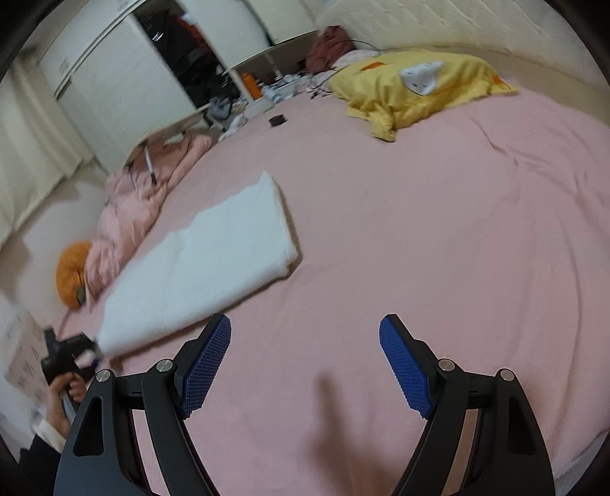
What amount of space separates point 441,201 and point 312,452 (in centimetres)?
27.9

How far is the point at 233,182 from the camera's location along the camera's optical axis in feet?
1.91

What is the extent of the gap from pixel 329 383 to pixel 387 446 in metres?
0.07

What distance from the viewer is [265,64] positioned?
1.24 m

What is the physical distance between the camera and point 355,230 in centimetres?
26.7

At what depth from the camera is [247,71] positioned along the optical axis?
122.8cm

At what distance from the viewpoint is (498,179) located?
204 mm

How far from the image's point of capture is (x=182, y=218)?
610 mm

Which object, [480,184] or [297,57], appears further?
[297,57]

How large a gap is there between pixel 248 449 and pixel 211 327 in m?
0.14

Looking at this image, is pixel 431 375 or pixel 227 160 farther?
pixel 227 160

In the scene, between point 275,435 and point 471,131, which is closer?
point 275,435

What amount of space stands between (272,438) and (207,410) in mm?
88

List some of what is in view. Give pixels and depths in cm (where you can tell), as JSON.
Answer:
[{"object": "yellow pillow", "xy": [416, 88], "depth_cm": 33.4}, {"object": "pink bed sheet", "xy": [419, 237], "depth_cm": 21.8}, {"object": "crumpled pink blanket", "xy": [130, 214], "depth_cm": 69.8}, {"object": "white fluffy garment", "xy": [198, 267]}]

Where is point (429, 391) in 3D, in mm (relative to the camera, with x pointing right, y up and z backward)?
(42, -46, -61)

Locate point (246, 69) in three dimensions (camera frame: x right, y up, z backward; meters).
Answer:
(-0.395, 1.296, -1.213)

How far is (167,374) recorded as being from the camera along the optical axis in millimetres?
65

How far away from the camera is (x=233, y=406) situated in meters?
0.19
